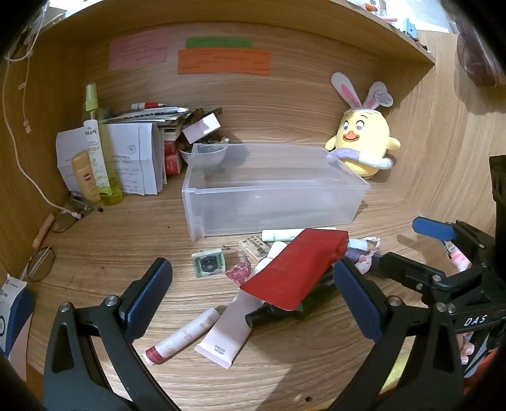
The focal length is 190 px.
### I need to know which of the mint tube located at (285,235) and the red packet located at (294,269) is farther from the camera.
The mint tube

